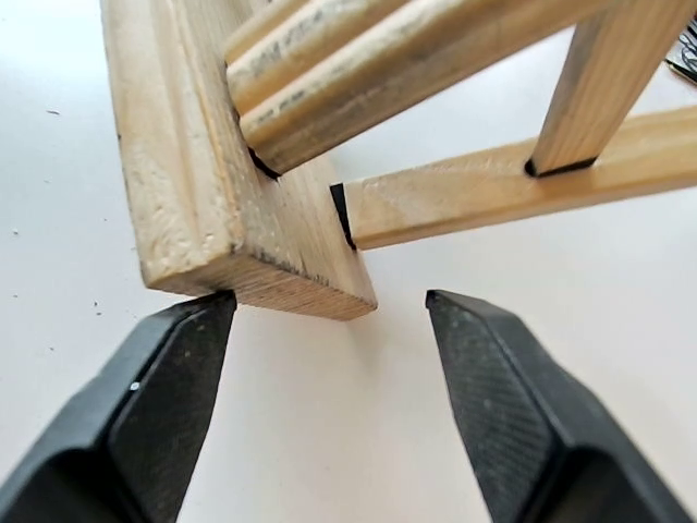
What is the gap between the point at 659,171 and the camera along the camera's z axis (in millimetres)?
102

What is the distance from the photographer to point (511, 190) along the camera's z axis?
11.8 cm

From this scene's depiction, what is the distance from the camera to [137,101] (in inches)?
3.03

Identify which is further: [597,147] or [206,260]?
[597,147]

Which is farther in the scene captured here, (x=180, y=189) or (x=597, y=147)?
(x=597, y=147)

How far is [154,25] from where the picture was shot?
0.258 feet

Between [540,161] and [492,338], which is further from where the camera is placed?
[540,161]

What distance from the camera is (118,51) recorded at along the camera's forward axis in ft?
0.270

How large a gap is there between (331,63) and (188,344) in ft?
0.214

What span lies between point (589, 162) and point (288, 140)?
0.096 m

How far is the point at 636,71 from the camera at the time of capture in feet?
0.254

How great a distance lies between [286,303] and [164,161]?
0.058 metres

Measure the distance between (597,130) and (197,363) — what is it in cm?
12.1

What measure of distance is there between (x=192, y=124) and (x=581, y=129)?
0.100 metres

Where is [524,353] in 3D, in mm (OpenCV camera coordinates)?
(34, 14, 62)

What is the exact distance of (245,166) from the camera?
7.5 centimetres

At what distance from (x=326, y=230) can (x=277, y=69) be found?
60 millimetres

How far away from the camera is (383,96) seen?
6.9 cm

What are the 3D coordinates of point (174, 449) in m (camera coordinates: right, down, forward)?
(-0.034, 0.034, 0.067)

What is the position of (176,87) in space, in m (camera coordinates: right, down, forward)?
(-0.036, -0.042, 0.073)

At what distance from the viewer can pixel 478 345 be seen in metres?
0.071
